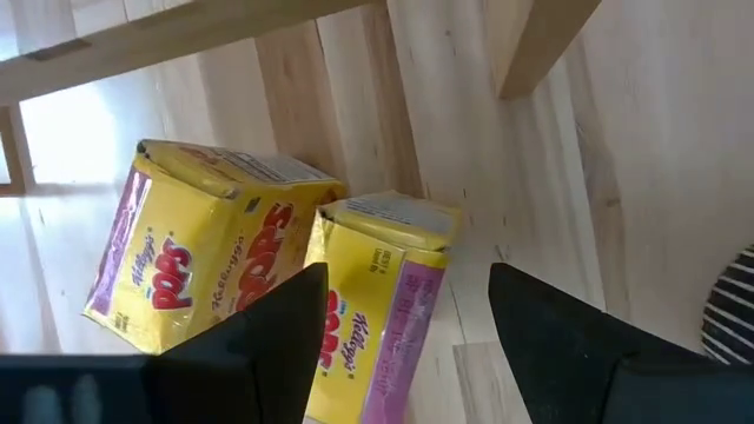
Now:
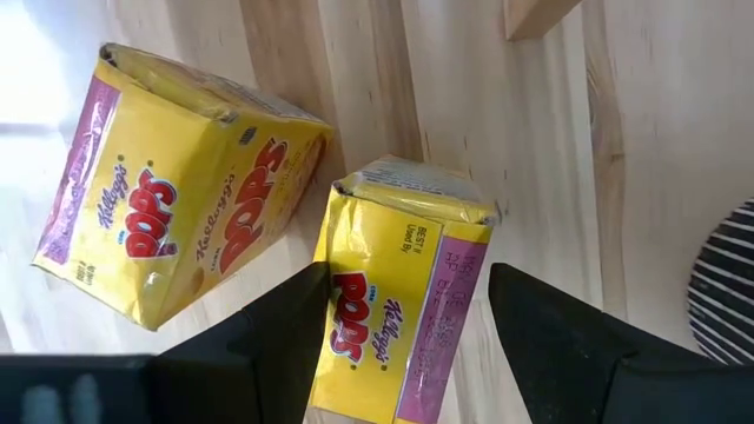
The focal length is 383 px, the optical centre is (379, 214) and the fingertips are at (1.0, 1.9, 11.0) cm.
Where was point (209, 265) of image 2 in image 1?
[223, 313]
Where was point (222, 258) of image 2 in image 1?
[237, 306]
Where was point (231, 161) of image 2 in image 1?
[239, 227]
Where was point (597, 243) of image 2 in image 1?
[601, 285]
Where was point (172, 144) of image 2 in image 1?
[188, 218]
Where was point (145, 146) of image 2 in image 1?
[168, 220]
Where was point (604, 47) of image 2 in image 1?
[591, 102]
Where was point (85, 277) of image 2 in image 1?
[121, 325]
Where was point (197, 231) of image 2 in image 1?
[211, 285]
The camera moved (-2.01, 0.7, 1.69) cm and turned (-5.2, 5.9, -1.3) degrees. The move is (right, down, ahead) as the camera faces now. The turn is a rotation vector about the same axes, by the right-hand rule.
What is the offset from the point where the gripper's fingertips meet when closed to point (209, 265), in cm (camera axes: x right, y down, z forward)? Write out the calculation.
Match in image 1: (223, 313)
Lens distortion: small
Corrected for the turn = (223, 313) rotated by (5.2, -5.9, 1.3) degrees = (176, 276)
Parallax in x = 176 - 209 = -33 px
Pixels from centre = 176 - 379 = -203 px
Depth = (focal length × move right - pixels from centre × move ahead) / parallax = (383 × (-2.01) - (-203) × 1.69) / (-33) = (-769.83 - (-343.07)) / (-33) = -426.76 / (-33) = 12.9 cm
Right of the camera = (x - centre x) × depth / focal length = (209 - 379) × 12.9 / 383 = -5.7 cm
Down from the camera = (y - centre y) × depth / focal length = (265 - 214) × 12.9 / 383 = 1.7 cm
From the fingertips = (right, down, depth) - fingertips = (-5.7, 1.7, 12.9) - (1.0, 1.9, 11.0) = (-6.7, -0.2, 1.9) cm
Is that point where the fingertips would close? no
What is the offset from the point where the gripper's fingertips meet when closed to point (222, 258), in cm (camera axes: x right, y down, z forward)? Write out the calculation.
Match in image 1: (237, 306)
Lens distortion: small
Corrected for the turn = (237, 306) rotated by (5.2, -5.9, 1.3) degrees = (191, 269)
Parallax in x = 191 - 222 = -31 px
Pixels from centre = 191 - 379 = -188 px
Depth = (focal length × move right - pixels from centre × move ahead) / parallax = (383 × (-2.01) - (-188) × 1.69) / (-31) = (-769.83 - (-317.72)) / (-31) = -452.11 / (-31) = 14.6 cm
Right of the camera = (x - centre x) × depth / focal length = (222 - 379) × 14.6 / 383 = -6.0 cm
Down from the camera = (y - centre y) × depth / focal length = (258 - 214) × 14.6 / 383 = 1.7 cm
From the fingertips = (right, down, depth) - fingertips = (-6.0, 1.7, 14.6) - (1.0, 1.9, 11.0) = (-7.0, -0.2, 3.6) cm
Is that point where the fingertips would close? no
